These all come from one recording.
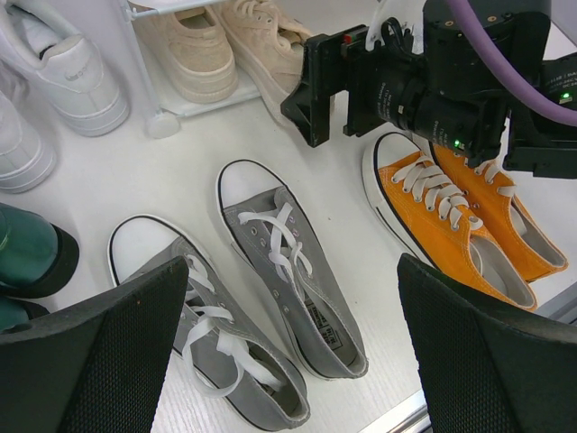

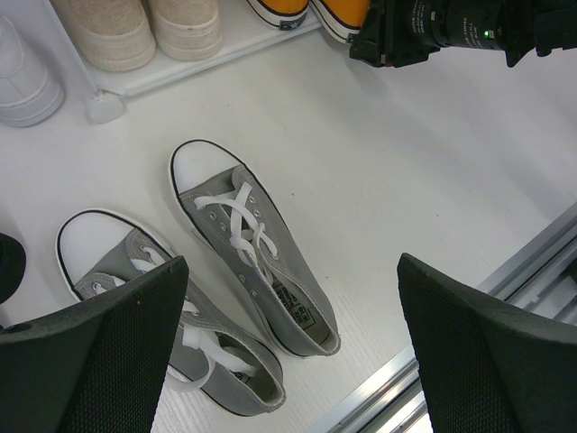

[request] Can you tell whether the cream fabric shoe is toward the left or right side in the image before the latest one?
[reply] Left
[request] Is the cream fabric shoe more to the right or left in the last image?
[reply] Left
